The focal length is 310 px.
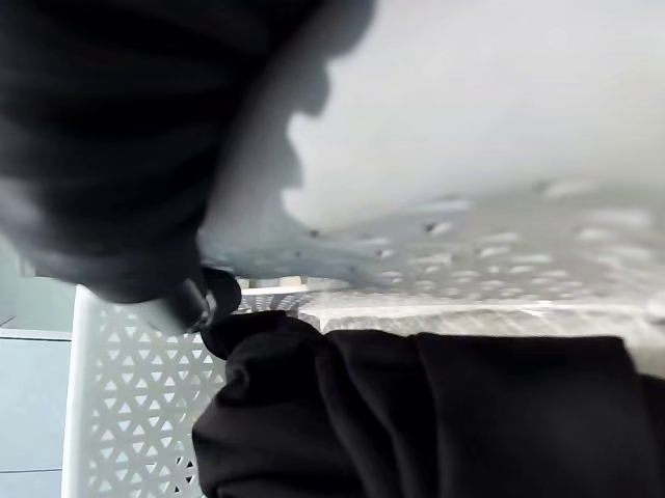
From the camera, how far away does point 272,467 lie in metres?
0.14

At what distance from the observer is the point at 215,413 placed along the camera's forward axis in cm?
16.7

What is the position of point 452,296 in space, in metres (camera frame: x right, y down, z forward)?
(0.052, 0.015, 0.127)

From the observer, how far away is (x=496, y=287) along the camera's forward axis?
0.11 meters

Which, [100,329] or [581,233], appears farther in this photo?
[100,329]

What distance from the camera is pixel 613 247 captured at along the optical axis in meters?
0.07

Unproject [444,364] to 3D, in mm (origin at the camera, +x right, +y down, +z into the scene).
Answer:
(43, 37, 112)

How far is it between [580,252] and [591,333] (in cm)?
10.2

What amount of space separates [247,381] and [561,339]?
0.14 meters

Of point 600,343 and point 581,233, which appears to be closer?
point 581,233

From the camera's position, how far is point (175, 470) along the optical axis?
203mm

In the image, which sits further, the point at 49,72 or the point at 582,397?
the point at 582,397

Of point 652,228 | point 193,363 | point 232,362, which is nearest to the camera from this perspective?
point 652,228

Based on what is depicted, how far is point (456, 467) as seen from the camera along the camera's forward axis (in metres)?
0.10

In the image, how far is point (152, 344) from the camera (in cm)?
20.3

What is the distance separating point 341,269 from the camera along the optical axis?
103 millimetres

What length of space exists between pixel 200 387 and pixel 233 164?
203 millimetres

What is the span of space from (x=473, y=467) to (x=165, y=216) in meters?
0.11

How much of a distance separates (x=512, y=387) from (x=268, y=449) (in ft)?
0.34

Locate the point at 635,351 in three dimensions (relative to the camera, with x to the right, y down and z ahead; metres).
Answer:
(0.133, 0.039, 0.132)

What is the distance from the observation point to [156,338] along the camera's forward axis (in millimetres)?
205

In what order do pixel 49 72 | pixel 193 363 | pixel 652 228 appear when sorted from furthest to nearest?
pixel 193 363
pixel 652 228
pixel 49 72
